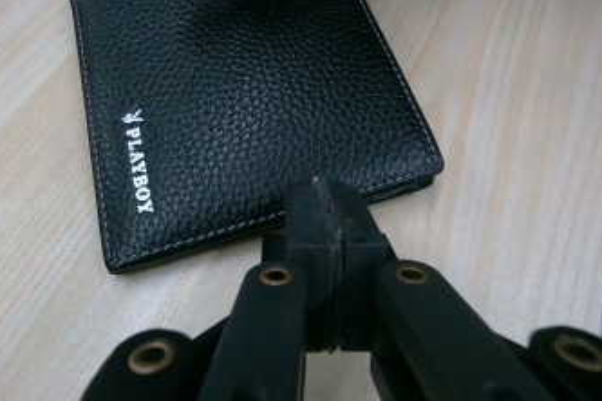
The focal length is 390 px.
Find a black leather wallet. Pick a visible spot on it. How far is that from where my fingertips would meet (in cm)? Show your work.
Where the fingertips would meet: pixel (321, 210), depth ≈ 11.4 cm
Black leather wallet: pixel (248, 96), depth ≈ 12.4 cm
Ahead = object depth − fingertip depth = 12.4 − 11.4 = 1.0 cm
Right of the fingertips ≈ -2.2 cm
Down from the fingertips ≈ -3.5 cm
Straight-line distance = √(ahead² + right² + down²) = √(1.0² + (-2.2)² + (-3.5)²) = 4.3 cm
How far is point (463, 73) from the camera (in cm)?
14.6
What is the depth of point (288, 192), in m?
0.093
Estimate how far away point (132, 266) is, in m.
0.108
